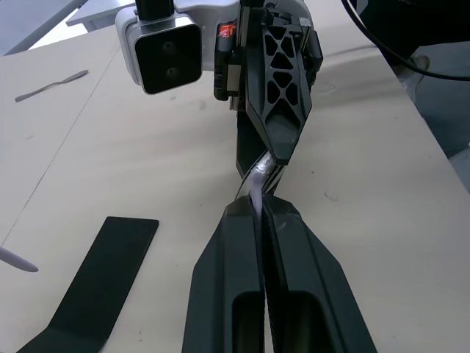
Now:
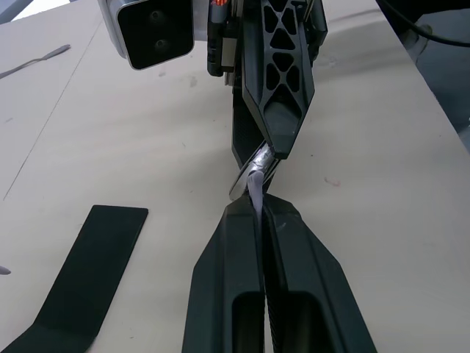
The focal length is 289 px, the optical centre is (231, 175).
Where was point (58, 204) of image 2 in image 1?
[73, 215]
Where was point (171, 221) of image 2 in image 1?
[180, 232]
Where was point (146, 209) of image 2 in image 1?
[157, 221]
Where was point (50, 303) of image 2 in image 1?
[64, 307]
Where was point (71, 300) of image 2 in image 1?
[84, 305]
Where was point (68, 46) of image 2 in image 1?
[86, 71]
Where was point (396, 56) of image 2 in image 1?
[389, 85]
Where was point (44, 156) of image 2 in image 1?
[61, 171]
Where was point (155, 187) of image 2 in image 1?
[165, 201]
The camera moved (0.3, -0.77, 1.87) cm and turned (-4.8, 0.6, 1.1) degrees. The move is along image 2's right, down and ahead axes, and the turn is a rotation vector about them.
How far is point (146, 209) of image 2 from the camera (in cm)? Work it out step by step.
Match in image 1: (157, 221)
Lens distortion: small
Corrected for the turn = (157, 221) rotated by (4.8, -0.6, -1.1) degrees = (155, 198)
Disparity in y = 198 − 209 = -11 px
Pixels from centre = 198 − 175 = 23 px
Depth = (focal length × move down − pixels from centre × move ahead) ÷ disparity = (289 × (-0.77) − 23 × 1.87) ÷ (-11) = (-222.53 − 43.01) ÷ (-11) = -265.54 ÷ (-11) = 24.1 cm
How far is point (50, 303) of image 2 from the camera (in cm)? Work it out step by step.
Match in image 1: (64, 307)
Lens distortion: small
Corrected for the turn = (64, 307) rotated by (4.8, -0.6, -1.1) degrees = (68, 283)
Disparity in y = 283 − 303 = -20 px
Pixels from centre = 283 − 175 = 108 px
Depth = (focal length × move down − pixels from centre × move ahead) ÷ disparity = (289 × (-0.77) − 108 × 1.87) ÷ (-20) = (-222.53 − 201.96) ÷ (-20) = -424.49 ÷ (-20) = 21.2 cm
